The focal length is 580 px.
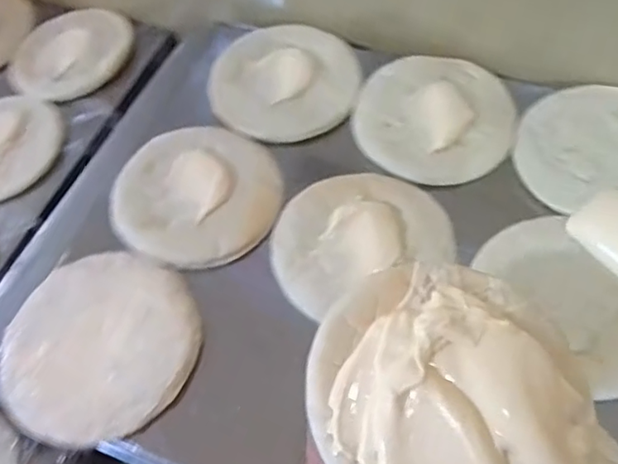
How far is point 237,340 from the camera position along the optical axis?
2.044ft

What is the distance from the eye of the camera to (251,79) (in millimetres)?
793

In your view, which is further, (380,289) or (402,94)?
(402,94)

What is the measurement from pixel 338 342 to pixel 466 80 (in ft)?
1.576

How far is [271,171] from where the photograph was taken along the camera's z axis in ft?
2.364

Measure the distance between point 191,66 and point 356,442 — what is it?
66.1 cm

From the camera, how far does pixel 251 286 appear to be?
2.126 feet

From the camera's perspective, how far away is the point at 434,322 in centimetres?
41.4

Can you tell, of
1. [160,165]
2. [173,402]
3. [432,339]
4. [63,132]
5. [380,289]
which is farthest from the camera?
[63,132]

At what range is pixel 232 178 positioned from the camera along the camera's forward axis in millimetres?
705

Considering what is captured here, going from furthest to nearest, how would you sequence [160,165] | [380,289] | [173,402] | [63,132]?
[63,132], [160,165], [173,402], [380,289]

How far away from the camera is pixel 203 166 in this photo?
71.5 cm

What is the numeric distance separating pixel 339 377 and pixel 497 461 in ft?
0.377

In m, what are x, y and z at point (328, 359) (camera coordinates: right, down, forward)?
(0.014, 0.091, 0.418)

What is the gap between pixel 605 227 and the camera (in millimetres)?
376

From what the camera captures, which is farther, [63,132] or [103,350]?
[63,132]

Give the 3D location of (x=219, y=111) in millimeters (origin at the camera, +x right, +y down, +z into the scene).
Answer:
(-117, -158, 767)

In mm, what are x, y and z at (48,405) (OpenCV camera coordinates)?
(-260, 173, 581)

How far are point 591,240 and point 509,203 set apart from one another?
1.102 ft

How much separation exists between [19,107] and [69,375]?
0.517m

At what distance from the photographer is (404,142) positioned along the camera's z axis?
0.733 m

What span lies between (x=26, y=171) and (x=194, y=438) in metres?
0.513
